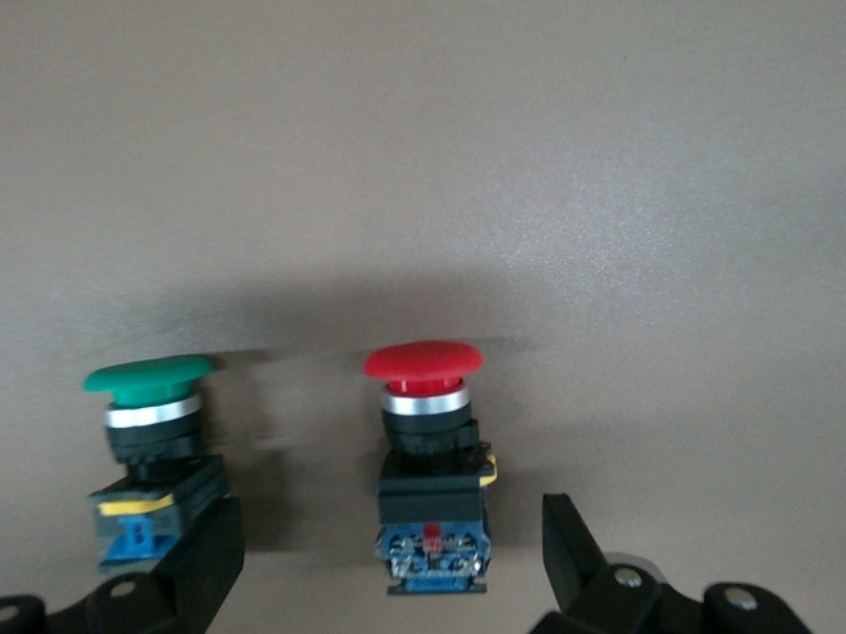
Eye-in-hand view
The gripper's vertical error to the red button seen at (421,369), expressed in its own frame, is 4.2 cm up.
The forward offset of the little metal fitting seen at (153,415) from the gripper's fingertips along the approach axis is 1.9 cm.
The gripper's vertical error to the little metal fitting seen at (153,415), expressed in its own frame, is 2.4 cm up.
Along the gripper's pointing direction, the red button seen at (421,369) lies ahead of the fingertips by 1.1 cm.
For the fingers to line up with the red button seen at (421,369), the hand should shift 0.9 cm right.
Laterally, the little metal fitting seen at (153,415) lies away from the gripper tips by 8.5 cm left.
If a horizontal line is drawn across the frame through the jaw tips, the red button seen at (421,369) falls above it.
